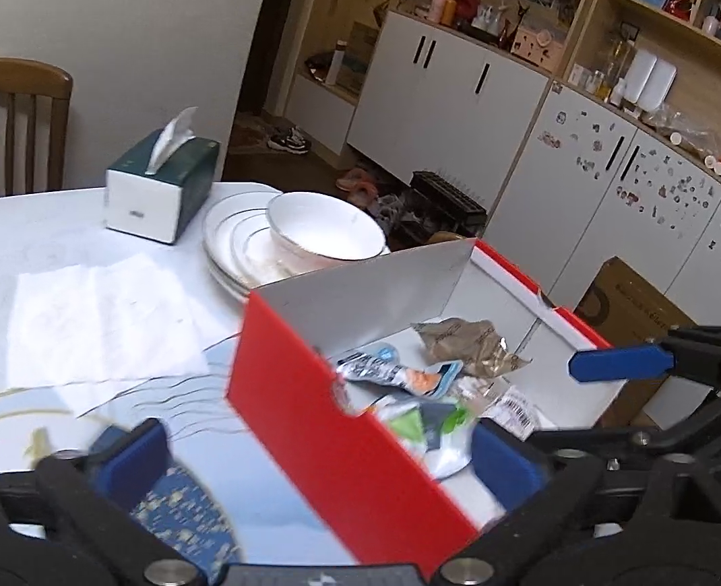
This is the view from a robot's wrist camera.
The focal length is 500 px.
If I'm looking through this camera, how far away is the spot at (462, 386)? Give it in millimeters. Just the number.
454

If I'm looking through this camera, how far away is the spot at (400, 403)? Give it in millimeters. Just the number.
355

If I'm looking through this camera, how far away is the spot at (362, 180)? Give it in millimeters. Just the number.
2647

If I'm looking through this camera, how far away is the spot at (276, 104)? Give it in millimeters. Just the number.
3092

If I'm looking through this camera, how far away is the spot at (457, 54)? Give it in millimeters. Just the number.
2116

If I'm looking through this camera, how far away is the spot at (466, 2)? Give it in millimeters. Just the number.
2277

